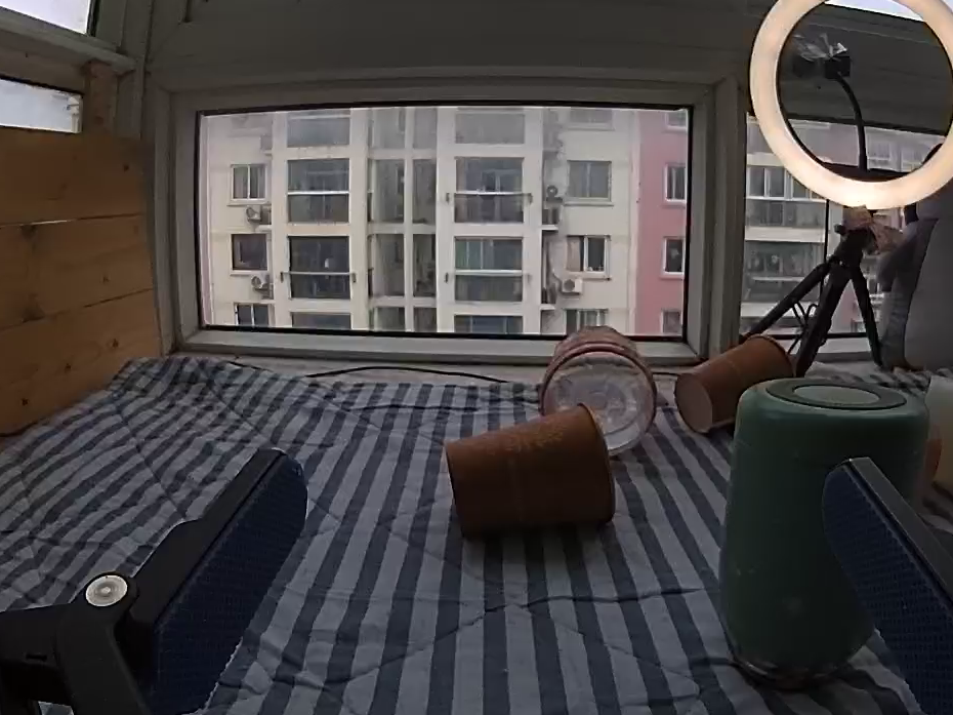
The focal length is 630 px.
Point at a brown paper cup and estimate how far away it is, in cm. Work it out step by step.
Position in the image: (537, 474)
Edges: (453, 492), (608, 461)
Size in the image = √((608 − 453)² + (492 − 461)²) = 158 px
Real size ≈ 8.4 cm
Depth = focal length × real size ÷ size in the image = 630 × 8.4 ÷ 158 = 33.5 cm
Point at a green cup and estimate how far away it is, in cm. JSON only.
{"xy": [793, 612], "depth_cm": 19.6}
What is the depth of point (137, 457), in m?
0.374
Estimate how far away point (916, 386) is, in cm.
58.0
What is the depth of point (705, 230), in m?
0.731
